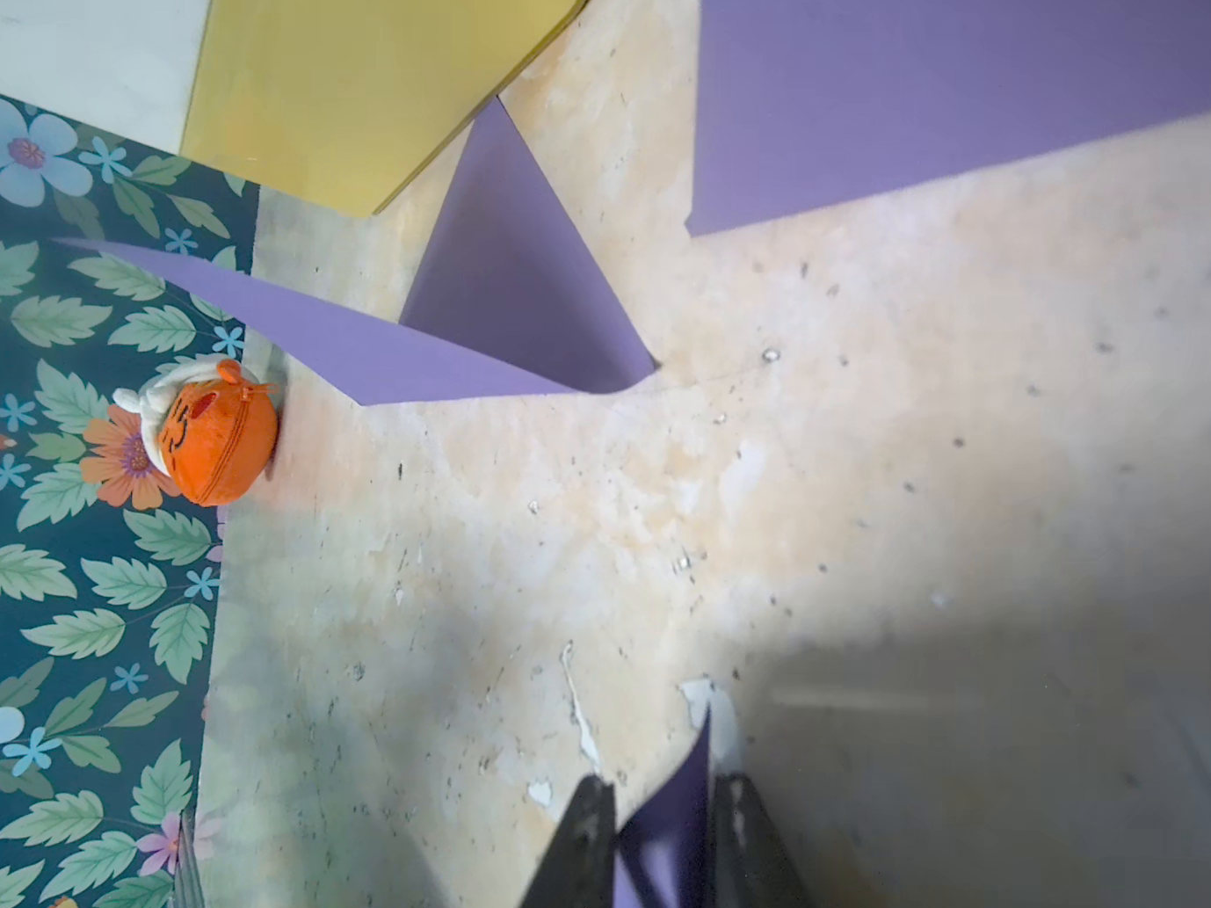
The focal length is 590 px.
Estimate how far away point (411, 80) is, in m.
0.193
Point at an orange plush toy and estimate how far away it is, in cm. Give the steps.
Position in the image: (205, 409)
Opposite edges: (151, 460), (270, 387)
Span in pixels = sqrt((270 - 151)**2 + (460 - 387)**2) = 140 px
Actual span ~ 9.7 cm
Depth = focal length * actual span / span in pixels = 590 * 9.7 / 140 = 40.9 cm
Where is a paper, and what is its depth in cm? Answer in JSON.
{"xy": [885, 72], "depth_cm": 9.5}
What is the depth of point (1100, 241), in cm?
7.2
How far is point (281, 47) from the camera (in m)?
0.182
